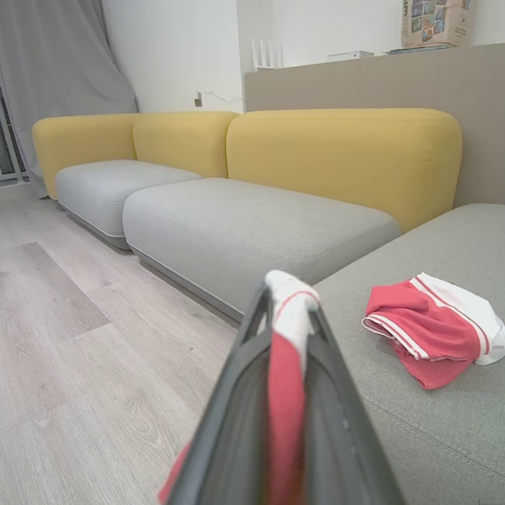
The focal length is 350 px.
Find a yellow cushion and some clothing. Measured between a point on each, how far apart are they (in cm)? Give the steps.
Yellow cushion: pixel (374, 158), depth ≈ 131.3 cm
Clothing: pixel (441, 325), depth ≈ 45.8 cm
Difference across the image ≈ 44.6 cm
Depth difference = 131.3 - 45.8 = 85.5 cm
Distance = √(difference across the image² + depth difference²) = √(44.6² + 85.5²) = 96.4 cm
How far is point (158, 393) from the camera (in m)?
0.936
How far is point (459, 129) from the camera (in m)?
1.290
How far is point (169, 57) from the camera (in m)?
2.727
